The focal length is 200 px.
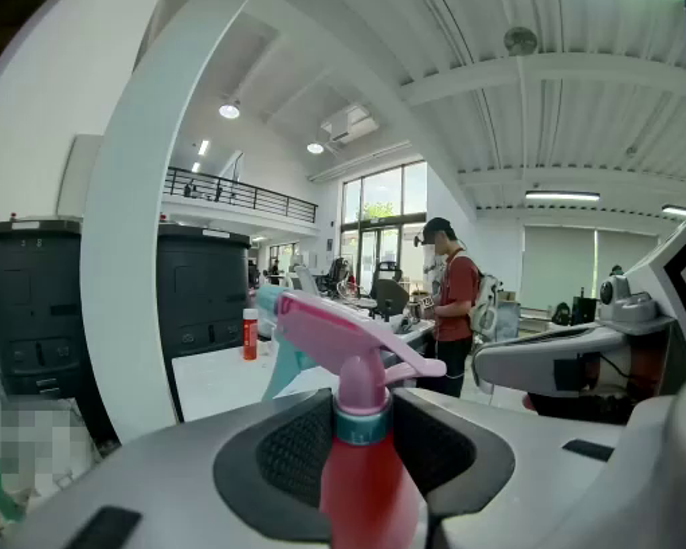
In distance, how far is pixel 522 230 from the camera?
11.808 ft

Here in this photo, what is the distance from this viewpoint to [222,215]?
17.725ft

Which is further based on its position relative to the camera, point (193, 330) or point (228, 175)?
point (228, 175)

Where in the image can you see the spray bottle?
[361,493]

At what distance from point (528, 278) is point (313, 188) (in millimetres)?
7457

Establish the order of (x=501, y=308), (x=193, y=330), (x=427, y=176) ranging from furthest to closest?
(x=427, y=176)
(x=501, y=308)
(x=193, y=330)

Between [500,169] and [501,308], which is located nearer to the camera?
[500,169]

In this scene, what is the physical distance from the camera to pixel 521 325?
3.616 metres

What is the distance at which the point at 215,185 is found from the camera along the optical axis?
17.781 ft

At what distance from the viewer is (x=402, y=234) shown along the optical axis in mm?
5845

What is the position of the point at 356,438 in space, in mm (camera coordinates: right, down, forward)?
(5, 77, 77)

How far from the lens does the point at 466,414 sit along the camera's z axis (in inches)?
2.21

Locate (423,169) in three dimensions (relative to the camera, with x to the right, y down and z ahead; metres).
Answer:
(2.285, -3.108, 5.362)

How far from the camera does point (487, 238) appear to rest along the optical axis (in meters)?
4.171

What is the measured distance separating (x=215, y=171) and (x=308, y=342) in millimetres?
7248

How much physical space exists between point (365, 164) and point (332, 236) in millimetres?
2684

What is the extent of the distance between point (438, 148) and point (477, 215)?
3.018 m

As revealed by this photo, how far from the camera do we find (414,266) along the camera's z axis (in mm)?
5602
